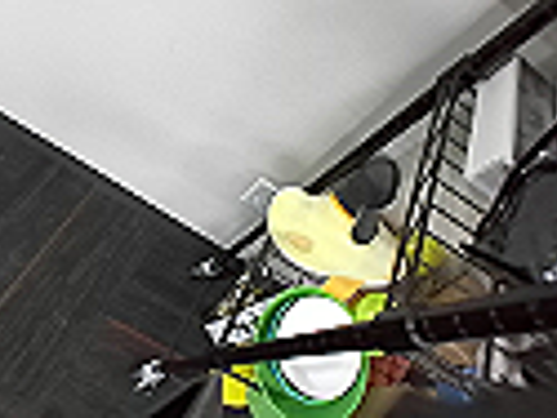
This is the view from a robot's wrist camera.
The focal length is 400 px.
1. Let me know how far beyond point column 211, row 28 point column 211, row 113 sits along the viewing direction. Answer in mm. Reply in plain English.
Around 145 millimeters deeper.
2. Measure how far point column 11, row 375 and point column 211, row 28 are from each other. Answer in mm. Reply in plain English.
About 921 millimeters apart.
3. Under 640 millimeters from the camera, point column 202, row 340? (Y/N)
N
4. Point column 176, row 193 — depth, in mm? Reply in plain English.
I'd estimate 1067 millimeters.
5. Check whether the distance from the camera to point column 131, row 357 is below 2000 millimeters. (Y/N)
Y
6. Taking 2000 millimeters as the threshold, is point column 274, row 77 beyond it from the camera? (Y/N)
N
7. How far away from the viewer does point column 11, row 375 sit, in mm? Reply in plain English.
It's roughly 931 millimeters from the lens.
